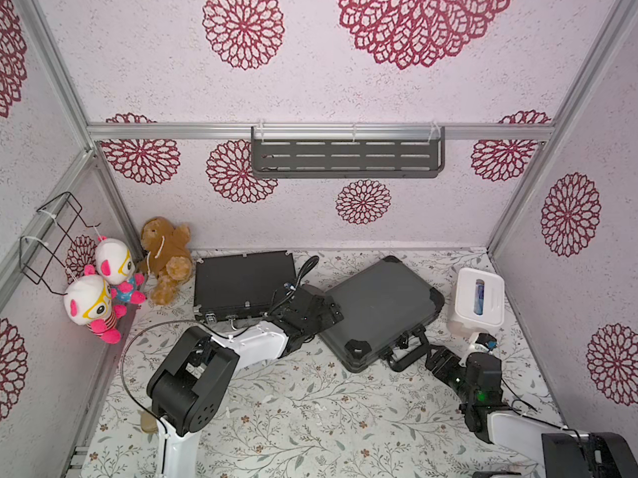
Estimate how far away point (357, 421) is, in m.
0.88
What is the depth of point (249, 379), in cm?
94.9
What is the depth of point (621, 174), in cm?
77.9
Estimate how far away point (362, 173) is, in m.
0.96
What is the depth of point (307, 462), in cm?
82.4
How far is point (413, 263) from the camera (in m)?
1.21
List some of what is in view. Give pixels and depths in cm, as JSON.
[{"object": "brown teddy bear", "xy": [168, 261], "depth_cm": 100.4}]
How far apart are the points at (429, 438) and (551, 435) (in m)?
0.41
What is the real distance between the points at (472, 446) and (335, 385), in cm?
33.6
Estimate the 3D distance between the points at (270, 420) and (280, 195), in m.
0.64
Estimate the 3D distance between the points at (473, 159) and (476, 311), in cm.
42.2
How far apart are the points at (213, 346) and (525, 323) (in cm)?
98.3
